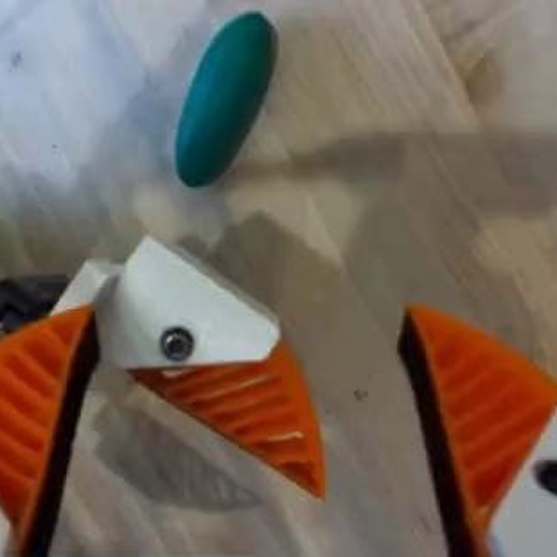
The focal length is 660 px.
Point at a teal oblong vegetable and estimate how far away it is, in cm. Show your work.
Location: (234, 70)
Edge pixels: (191, 87), (257, 112)
Size in pixels = sqrt((257 - 191)^2 + (112 - 87)^2) = 71 px
Actual size ≈ 3.5 cm
Depth = focal length * actual size / size in pixels = 660 * 3.5 / 71 = 32.5 cm
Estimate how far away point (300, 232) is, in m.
0.357
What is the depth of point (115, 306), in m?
0.202
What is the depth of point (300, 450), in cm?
21.5
